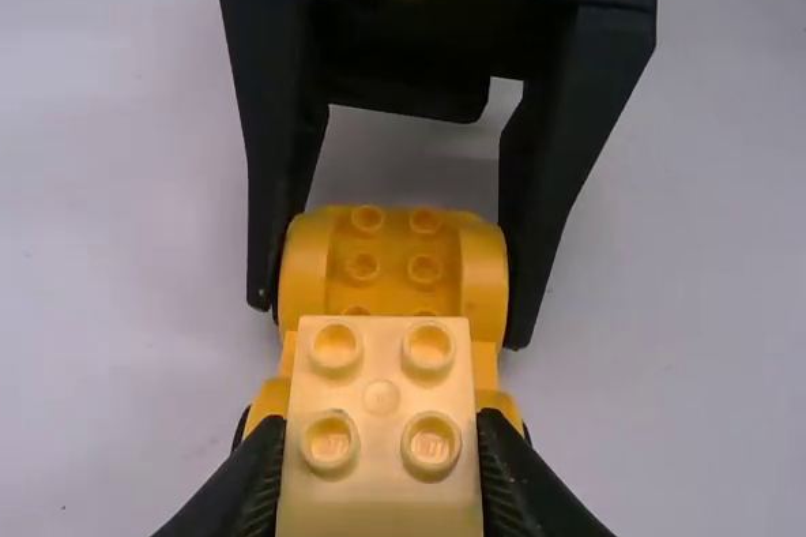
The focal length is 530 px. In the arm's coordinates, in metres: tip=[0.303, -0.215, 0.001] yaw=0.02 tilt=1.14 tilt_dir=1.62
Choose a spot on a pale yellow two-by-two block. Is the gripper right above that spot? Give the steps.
Pale yellow two-by-two block: pixel (380, 532)
Spot straight below the gripper: (384, 442)
Offset right in the picture ≈ 0.000 m
Offset up in the picture ≈ -0.016 m
Picture right, in the arm's axes = (cos(yaw), sin(yaw)) = (cos(0.02), sin(0.02)) = (1.000, 0.020)
Picture up, in the arm's axes = (-sin(yaw), cos(yaw)) = (-0.020, 1.000)
Move = offset right × picture right + offset up × picture up = 0.000 × (1.000, 0.020) + (-0.016) × (-0.020, 1.000) = (0.000, -0.016) m
Target = tip + move = (0.303, -0.215) + (0.000, -0.016) = (0.303, -0.231) m
Distance to move = √(0.000² + (-0.016)²) = 0.016 m
Lined up (within 0.02 m)? 0.016 < 0.02, so yes
